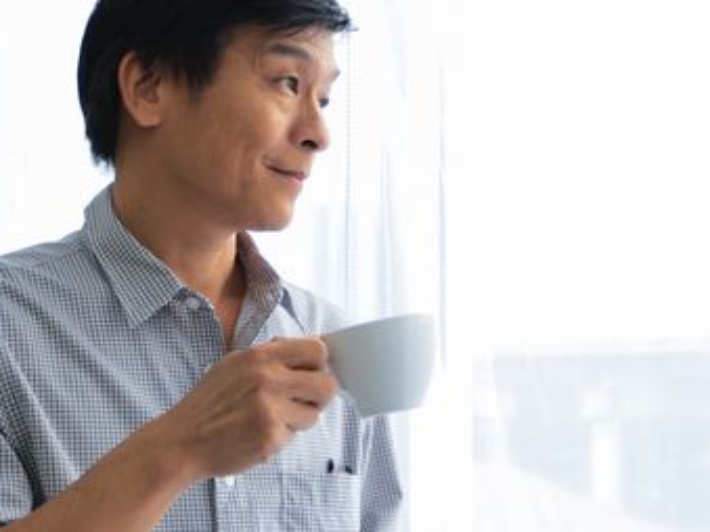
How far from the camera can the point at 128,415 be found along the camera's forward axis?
4.24 ft

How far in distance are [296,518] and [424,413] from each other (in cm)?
72

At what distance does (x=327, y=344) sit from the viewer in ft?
3.61

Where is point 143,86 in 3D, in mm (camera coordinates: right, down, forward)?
(-190, -161, 1368)

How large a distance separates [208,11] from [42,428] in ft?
1.28

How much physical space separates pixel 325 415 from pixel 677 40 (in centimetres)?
68

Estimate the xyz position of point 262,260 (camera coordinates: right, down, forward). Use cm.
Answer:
(-9, 0, 145)

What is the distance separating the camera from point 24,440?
1.23 m

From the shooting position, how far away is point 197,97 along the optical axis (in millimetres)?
1331

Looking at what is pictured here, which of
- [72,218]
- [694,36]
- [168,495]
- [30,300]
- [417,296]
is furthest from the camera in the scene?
[72,218]

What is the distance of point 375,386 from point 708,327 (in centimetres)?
79

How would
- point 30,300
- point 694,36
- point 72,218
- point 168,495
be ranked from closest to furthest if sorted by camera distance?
point 168,495 → point 30,300 → point 694,36 → point 72,218

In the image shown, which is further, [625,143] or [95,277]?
[625,143]

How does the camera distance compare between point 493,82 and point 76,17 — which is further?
point 76,17

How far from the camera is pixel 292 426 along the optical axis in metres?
1.08

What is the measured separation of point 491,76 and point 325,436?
752 millimetres

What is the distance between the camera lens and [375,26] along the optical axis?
2.17 m

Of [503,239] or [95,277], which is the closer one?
[95,277]

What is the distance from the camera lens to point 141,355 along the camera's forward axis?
133 cm

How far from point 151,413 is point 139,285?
12cm

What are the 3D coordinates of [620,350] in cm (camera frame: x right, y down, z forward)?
(33, 10, 186)

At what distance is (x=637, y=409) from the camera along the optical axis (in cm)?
184

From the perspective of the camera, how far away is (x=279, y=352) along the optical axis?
3.54 ft
